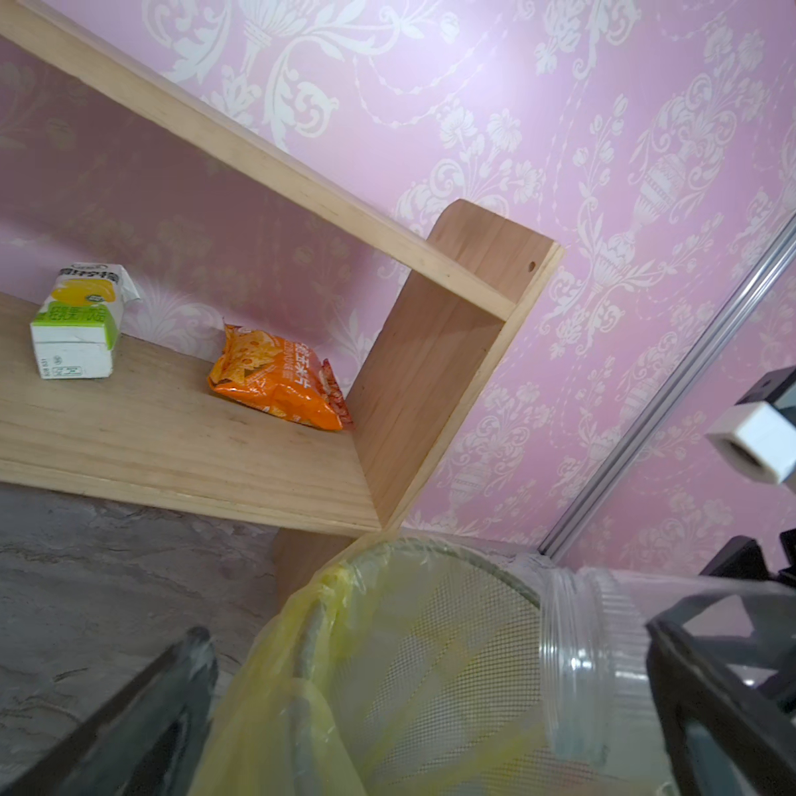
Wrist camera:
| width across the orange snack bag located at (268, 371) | 8 cm |
